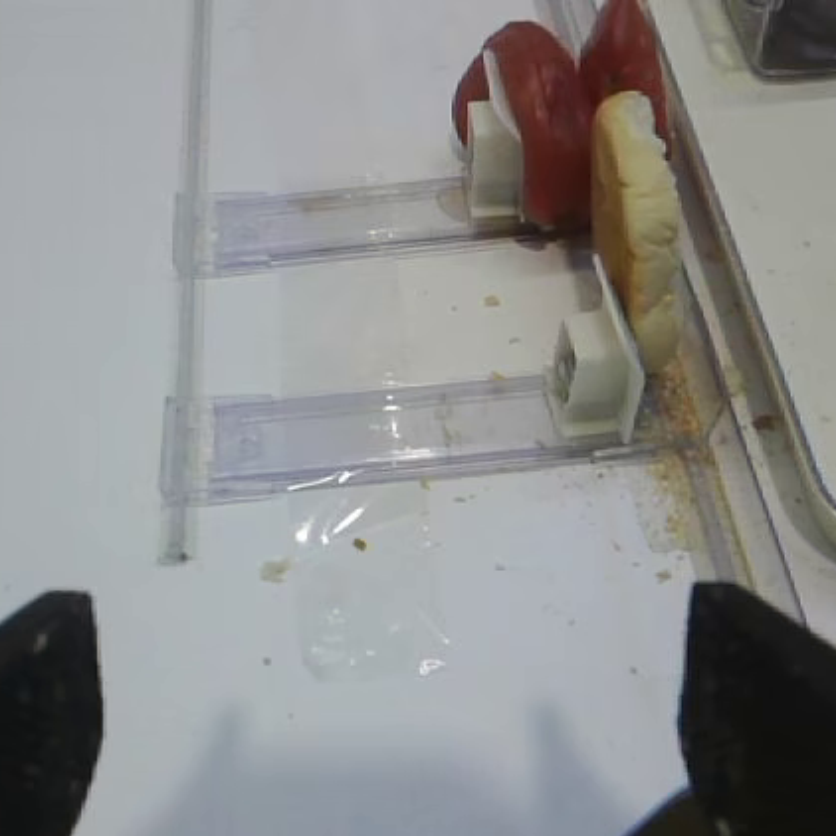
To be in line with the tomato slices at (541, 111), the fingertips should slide 55 millimeters to the right.
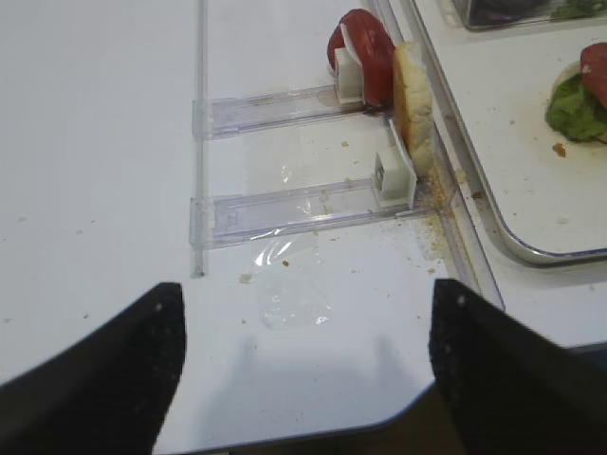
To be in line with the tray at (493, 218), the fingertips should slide 127 millimeters to the right.
